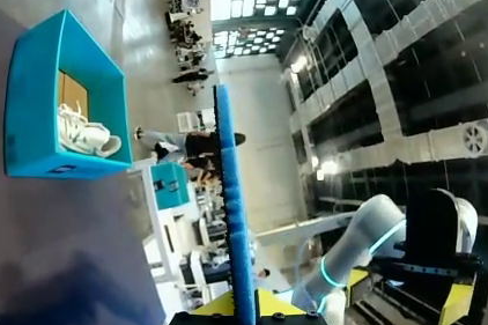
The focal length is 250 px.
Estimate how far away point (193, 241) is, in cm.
509.0
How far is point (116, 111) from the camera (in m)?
0.617
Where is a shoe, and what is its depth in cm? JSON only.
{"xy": [88, 138], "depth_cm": 43.7}
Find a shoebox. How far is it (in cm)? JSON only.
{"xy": [168, 175], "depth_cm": 147.9}
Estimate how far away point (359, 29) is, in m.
5.392
